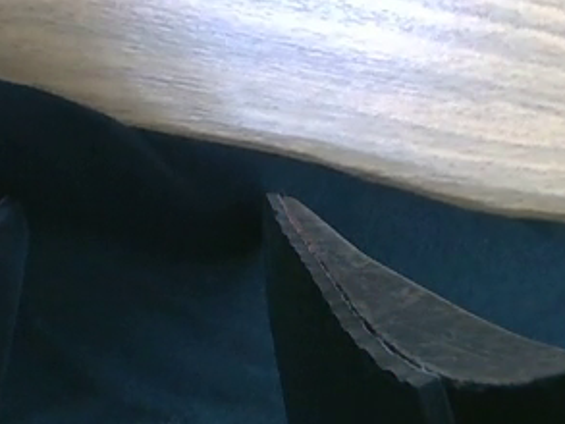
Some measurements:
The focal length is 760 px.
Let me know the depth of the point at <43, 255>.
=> 15.2 centimeters
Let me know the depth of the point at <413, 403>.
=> 6.6 centimeters
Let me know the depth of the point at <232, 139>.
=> 16.0 centimeters
